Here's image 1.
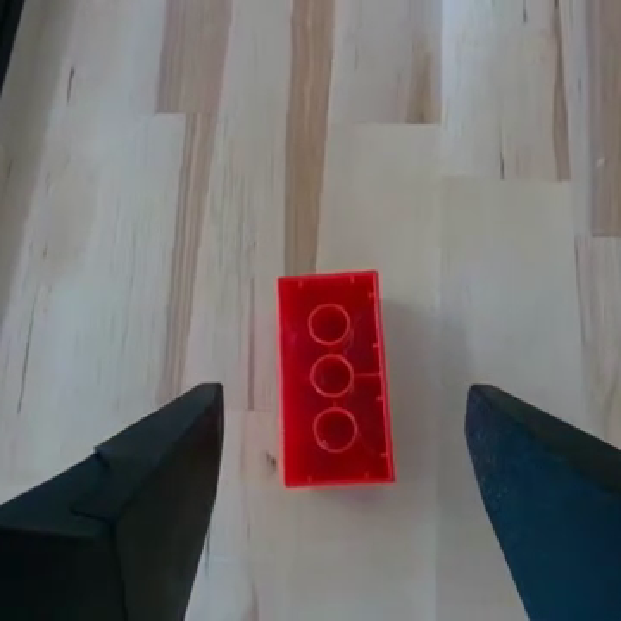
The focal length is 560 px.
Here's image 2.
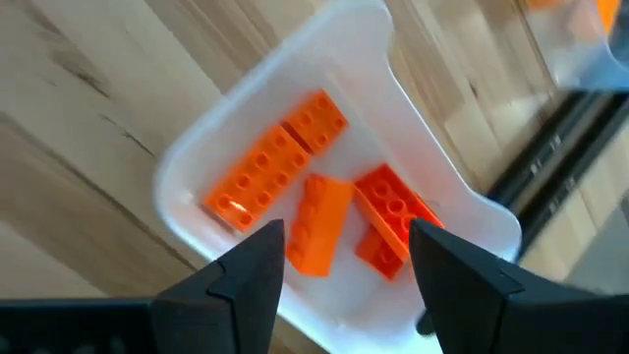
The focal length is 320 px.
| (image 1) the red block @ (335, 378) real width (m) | 0.031 |
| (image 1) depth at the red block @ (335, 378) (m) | 0.170 |
